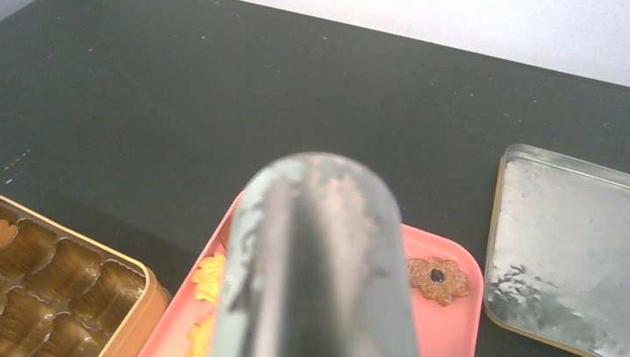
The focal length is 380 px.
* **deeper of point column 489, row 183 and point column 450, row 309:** Point column 489, row 183
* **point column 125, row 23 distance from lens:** 544 millimeters
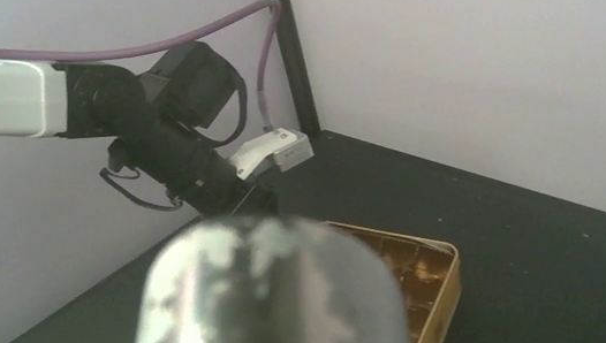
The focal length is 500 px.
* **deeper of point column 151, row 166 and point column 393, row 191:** Point column 393, row 191
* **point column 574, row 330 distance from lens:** 490 millimeters
